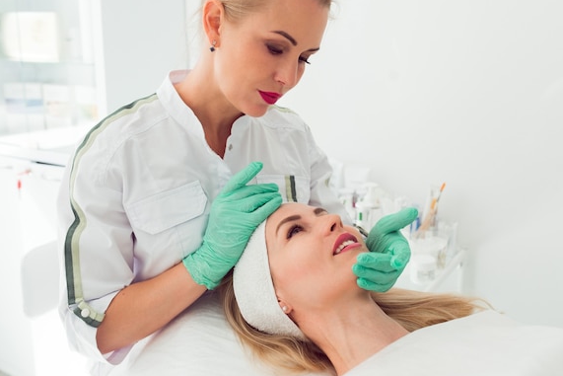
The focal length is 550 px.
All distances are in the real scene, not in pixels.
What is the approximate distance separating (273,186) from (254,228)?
0.36ft

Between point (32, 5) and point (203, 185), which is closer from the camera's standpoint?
point (203, 185)

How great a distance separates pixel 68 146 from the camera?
2.23 metres

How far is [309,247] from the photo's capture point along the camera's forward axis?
106cm

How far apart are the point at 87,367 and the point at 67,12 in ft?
4.99

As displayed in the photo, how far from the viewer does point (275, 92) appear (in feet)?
3.48

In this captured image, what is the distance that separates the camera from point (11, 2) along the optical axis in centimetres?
228

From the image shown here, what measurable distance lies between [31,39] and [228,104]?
149 cm

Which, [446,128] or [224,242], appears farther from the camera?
[446,128]

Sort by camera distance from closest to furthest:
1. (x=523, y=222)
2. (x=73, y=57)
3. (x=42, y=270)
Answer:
(x=42, y=270)
(x=523, y=222)
(x=73, y=57)

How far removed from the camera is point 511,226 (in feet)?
5.88

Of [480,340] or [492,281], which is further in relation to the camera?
[492,281]

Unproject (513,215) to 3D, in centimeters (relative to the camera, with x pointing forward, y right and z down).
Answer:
(178, 76, 9)

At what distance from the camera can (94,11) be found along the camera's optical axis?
1.75 m

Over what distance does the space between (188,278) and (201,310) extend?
0.39ft

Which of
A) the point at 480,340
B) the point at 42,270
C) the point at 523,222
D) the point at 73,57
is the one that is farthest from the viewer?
the point at 73,57

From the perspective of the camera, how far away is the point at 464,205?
6.04 feet

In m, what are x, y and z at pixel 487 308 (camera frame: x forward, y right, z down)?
(1.26, 0.48, 0.28)

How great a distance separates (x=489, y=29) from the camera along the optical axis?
5.58 ft

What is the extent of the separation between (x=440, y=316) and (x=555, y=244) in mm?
773

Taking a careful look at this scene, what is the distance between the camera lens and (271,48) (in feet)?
3.34

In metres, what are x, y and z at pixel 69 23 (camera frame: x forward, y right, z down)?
(2.19, -0.85, -0.66)

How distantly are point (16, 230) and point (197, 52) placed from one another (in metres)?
1.21
